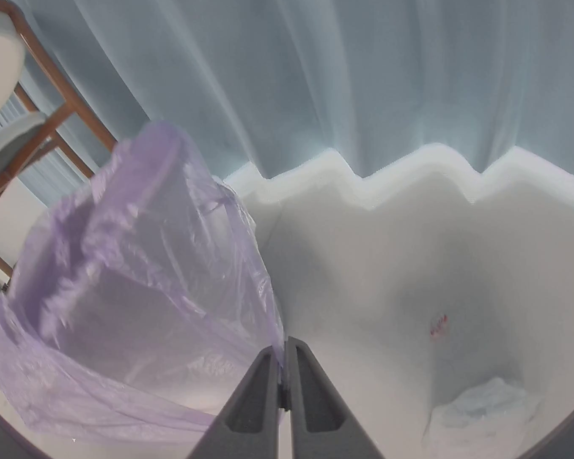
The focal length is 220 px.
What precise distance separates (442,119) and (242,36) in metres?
0.353

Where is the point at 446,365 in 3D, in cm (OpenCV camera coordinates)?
(16.5, 13.9, 17.2)

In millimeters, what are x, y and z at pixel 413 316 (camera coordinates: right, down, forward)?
(145, 99, 220)

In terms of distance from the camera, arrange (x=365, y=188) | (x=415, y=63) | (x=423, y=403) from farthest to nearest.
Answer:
(x=365, y=188) → (x=415, y=63) → (x=423, y=403)

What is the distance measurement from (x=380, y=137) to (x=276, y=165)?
20.6cm

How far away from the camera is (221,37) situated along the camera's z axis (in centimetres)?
26.4

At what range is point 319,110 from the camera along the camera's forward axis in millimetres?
380

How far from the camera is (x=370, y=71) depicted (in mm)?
250

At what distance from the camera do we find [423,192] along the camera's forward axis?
0.329 metres

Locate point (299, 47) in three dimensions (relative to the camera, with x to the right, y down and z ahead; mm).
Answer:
(20, -298, 298)

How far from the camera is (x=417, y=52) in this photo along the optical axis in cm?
23.9

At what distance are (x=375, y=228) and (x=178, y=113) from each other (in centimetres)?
43.9

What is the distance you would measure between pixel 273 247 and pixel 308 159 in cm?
20.1

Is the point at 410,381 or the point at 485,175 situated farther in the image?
the point at 485,175

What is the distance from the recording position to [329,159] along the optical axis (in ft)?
1.500

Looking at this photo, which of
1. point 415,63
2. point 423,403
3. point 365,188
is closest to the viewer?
point 423,403

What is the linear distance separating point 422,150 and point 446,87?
126 mm

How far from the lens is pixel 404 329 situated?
215 millimetres

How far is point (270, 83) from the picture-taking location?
0.330 meters

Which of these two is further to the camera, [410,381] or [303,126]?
[303,126]

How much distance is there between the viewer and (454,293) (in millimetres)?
216

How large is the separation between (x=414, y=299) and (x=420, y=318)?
0.025 meters

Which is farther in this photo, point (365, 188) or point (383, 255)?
point (365, 188)
